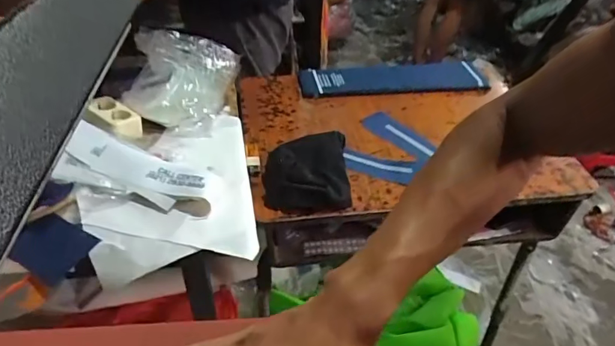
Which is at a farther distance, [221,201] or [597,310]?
[597,310]

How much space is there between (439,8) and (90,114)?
207.3 centimetres

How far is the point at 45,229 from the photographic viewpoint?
593 millimetres

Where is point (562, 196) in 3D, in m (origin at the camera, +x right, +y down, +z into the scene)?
(0.429, 0.040, 0.754)

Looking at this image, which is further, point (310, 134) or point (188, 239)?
point (310, 134)

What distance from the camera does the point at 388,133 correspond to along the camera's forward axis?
0.846 m

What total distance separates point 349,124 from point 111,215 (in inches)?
17.55

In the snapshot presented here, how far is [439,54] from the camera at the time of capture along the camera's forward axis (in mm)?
2436

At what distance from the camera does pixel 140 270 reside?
573 millimetres

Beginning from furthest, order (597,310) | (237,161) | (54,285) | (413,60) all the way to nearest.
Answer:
(413,60) → (597,310) → (237,161) → (54,285)

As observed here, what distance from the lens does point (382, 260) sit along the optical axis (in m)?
0.358

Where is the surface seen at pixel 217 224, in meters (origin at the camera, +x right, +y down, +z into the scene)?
(-0.125, 0.071, 0.620)

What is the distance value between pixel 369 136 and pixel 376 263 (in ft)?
1.636

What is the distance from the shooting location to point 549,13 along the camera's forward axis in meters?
2.284

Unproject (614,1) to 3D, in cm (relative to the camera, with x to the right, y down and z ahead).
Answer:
(145.4, -81.3, 212.3)

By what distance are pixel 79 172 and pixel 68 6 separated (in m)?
0.391

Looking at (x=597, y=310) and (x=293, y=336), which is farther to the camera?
(x=597, y=310)

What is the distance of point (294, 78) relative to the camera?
3.188ft

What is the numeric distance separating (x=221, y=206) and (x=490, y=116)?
1.283 feet

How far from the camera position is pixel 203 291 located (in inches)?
37.71

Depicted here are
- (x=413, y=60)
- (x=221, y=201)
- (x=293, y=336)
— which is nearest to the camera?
(x=293, y=336)

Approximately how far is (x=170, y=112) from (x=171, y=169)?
0.150m

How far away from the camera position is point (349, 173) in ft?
2.479
